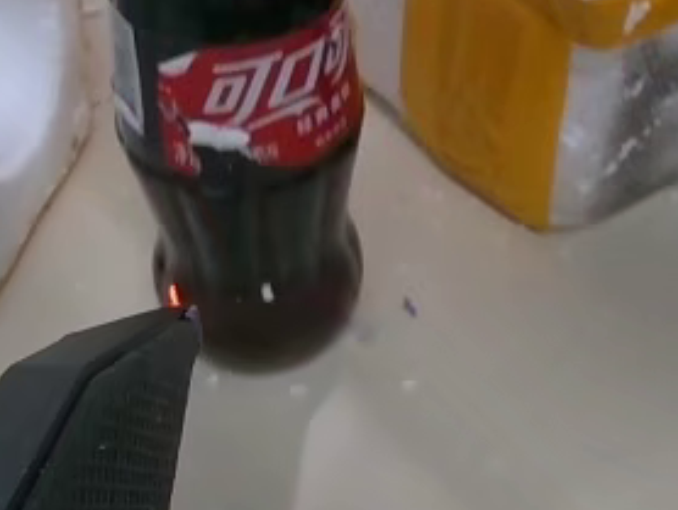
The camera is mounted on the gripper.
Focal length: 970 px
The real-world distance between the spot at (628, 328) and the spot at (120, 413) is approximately 8.6 in.
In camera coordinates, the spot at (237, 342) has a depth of 10.2 in.
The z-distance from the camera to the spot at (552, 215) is 11.3 in.
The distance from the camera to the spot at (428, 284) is 11.3 in.
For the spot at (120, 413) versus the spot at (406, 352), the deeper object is the spot at (406, 352).
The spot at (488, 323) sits 10.9 in from the camera.
